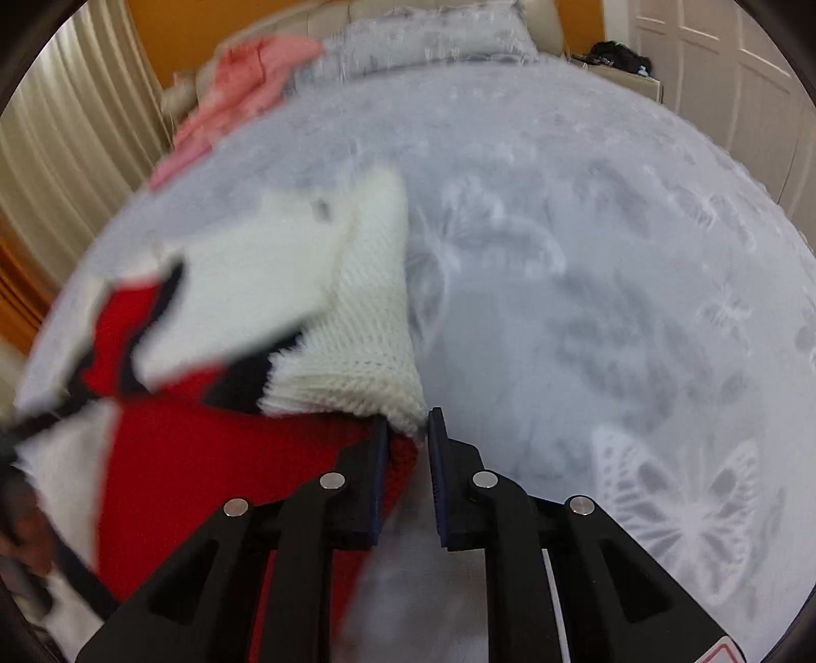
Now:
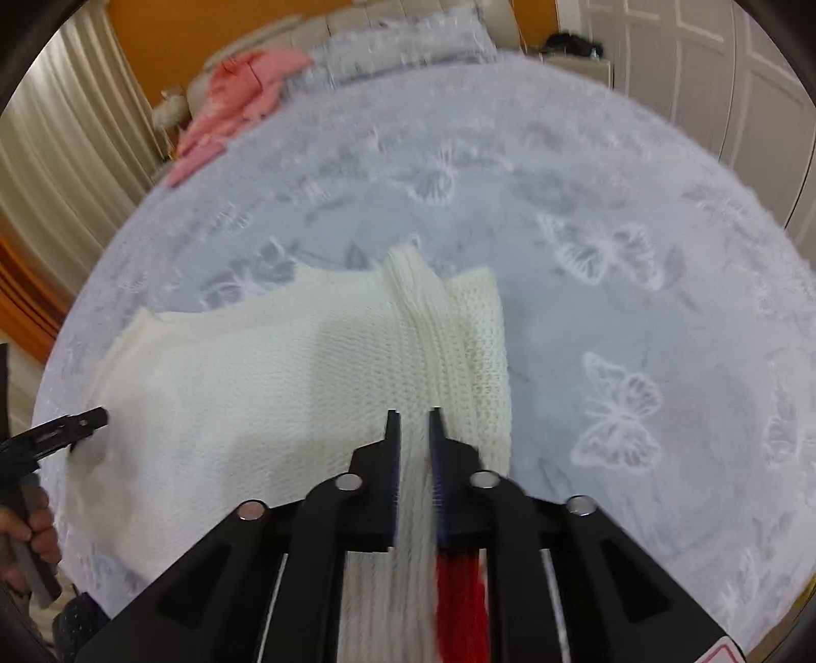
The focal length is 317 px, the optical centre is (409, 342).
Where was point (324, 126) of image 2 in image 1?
[306, 134]
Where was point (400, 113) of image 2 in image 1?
[401, 122]
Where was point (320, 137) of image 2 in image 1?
[292, 152]
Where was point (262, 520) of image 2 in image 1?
on the gripper
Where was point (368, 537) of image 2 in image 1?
on the gripper
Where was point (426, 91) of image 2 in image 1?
[445, 93]
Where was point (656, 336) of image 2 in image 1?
out of view
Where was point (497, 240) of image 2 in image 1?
hidden
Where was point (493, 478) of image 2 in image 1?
on the gripper
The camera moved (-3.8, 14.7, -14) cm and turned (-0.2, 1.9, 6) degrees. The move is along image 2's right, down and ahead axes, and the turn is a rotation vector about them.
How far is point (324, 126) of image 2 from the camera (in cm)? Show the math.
In image 1: (306, 134)
Lens distortion: too large to triangulate
Estimated depth ≈ 57.6 cm
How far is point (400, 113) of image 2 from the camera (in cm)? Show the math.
In image 1: (401, 122)
Lens distortion: too large to triangulate
Estimated depth ≈ 51.8 cm
